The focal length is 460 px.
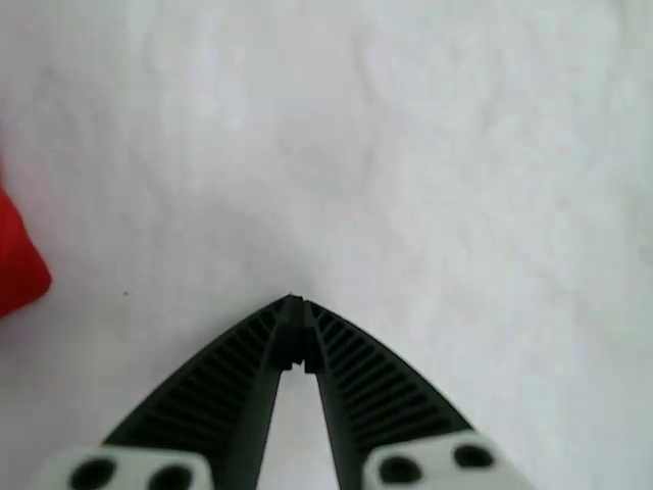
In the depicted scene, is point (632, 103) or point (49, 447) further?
point (49, 447)

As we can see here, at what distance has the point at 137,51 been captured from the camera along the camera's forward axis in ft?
0.400

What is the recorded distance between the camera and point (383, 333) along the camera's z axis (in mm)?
129

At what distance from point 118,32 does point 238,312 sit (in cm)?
8.0

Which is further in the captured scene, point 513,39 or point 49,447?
point 49,447

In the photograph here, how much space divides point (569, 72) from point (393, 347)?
8.4 centimetres

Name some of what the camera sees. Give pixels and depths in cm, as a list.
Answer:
- counter (429, 154): 11.9 cm

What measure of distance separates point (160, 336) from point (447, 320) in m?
0.081

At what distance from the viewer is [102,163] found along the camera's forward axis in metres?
0.126

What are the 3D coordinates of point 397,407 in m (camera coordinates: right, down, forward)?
(0.014, 0.031, 0.089)

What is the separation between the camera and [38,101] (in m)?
0.124

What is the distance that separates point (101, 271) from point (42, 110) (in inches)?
1.81

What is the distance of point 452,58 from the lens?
0.378 ft

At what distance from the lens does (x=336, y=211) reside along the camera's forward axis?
0.124 metres

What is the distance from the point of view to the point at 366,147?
0.120m

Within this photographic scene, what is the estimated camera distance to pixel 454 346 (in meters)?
0.128

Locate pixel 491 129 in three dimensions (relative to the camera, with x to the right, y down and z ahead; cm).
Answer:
(4.2, -2.9, 11.7)
